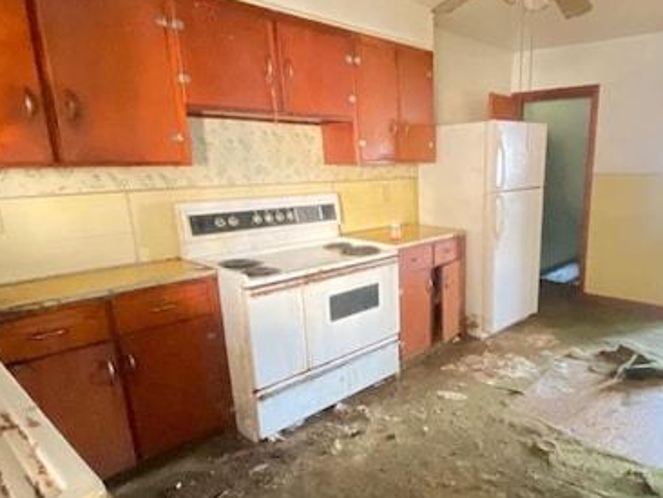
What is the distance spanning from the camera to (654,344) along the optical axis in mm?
3198

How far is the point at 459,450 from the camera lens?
227 cm

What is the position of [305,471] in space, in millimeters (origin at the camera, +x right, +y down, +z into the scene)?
(-107, 1056, 2264)

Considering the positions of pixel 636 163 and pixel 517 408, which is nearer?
pixel 517 408

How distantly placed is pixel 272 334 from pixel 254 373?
212 mm

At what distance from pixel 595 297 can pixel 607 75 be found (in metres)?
2.06

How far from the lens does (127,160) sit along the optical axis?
8.04 feet

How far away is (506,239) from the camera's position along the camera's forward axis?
3.60 m

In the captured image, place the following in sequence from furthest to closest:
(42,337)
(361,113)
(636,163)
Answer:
1. (636,163)
2. (361,113)
3. (42,337)

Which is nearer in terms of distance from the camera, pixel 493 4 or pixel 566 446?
pixel 566 446

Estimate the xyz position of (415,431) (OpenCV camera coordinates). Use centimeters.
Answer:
(46, 98, 247)

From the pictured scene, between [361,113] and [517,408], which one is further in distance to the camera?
[361,113]

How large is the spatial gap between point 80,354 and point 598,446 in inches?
94.1

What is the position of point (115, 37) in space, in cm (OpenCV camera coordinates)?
(-90, -91, 239)

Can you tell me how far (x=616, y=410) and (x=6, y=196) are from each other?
3.20 metres

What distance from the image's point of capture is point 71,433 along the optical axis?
2.22m

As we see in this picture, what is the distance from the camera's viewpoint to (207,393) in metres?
2.57

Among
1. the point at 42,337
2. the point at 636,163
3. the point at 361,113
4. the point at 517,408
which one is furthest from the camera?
the point at 636,163

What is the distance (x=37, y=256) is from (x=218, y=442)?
3.98 feet

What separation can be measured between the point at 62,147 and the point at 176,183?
64 cm

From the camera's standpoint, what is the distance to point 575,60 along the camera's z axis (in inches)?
167

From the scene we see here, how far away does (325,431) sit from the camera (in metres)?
2.58

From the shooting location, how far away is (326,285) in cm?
267
